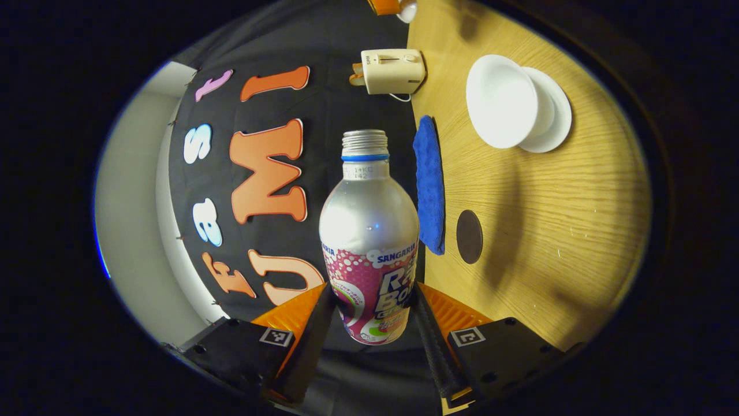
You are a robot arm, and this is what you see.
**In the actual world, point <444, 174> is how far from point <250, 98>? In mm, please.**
~787 mm

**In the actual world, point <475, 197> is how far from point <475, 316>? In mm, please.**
~166 mm

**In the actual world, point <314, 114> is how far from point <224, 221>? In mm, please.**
~575 mm

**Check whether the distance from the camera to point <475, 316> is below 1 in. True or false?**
false

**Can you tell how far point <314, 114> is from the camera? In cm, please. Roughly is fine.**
~52 cm

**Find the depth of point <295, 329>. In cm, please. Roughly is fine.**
~7 cm

